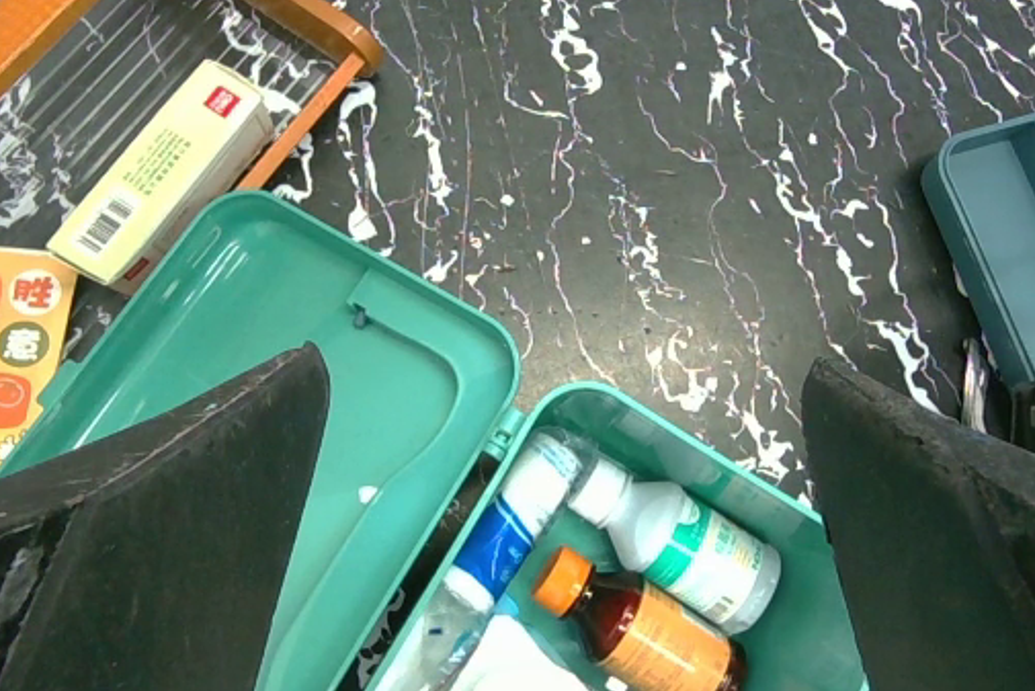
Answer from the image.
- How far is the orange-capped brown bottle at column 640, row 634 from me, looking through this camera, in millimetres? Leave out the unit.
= 351
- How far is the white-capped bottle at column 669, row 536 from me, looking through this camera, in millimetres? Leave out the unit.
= 365
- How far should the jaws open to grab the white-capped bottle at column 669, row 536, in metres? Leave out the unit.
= 0.040
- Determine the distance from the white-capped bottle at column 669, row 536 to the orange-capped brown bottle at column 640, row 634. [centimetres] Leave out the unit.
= 4.4
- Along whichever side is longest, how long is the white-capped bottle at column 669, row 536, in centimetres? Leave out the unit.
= 9.9
